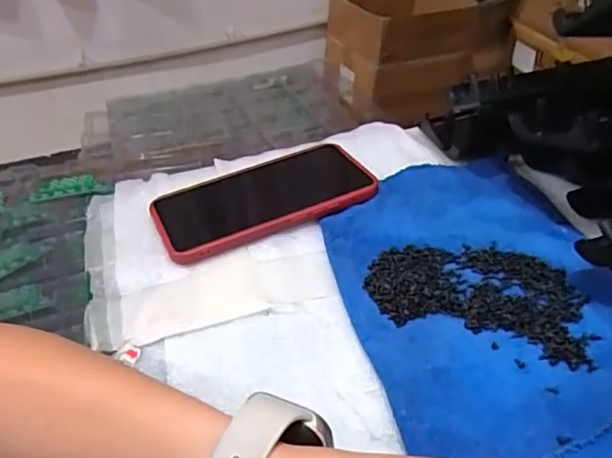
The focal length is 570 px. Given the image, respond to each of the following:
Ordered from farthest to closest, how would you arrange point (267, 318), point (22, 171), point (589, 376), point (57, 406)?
point (22, 171)
point (267, 318)
point (589, 376)
point (57, 406)

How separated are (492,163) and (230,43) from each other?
4.602ft

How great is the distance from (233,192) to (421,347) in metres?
0.203

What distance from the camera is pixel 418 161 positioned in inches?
18.01

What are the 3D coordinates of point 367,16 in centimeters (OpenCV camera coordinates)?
(16.1, -55.6, 147.1)

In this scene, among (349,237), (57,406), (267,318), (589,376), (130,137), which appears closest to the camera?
(57,406)

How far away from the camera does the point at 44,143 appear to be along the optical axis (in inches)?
61.33

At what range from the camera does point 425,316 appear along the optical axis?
345mm

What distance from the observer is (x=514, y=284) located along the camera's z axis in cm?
36.3

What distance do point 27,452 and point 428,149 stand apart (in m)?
0.361

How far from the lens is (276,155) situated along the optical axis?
1.570 ft

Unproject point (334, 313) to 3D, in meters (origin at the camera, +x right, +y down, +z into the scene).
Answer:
(0.017, 0.052, 0.355)

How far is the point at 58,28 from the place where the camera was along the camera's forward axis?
1.451m

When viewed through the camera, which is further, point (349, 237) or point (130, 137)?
point (130, 137)

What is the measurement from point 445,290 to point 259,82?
1.514m

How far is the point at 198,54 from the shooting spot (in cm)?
167.8

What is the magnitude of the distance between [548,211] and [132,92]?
1.476 m

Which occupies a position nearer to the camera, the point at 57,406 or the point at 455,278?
the point at 57,406

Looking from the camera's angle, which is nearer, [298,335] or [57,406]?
[57,406]

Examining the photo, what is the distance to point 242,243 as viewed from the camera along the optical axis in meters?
0.395

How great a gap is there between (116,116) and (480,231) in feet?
4.493

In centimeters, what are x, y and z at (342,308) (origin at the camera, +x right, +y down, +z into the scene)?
(2.2, 4.9, 35.6)

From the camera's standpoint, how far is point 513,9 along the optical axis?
1.712 metres
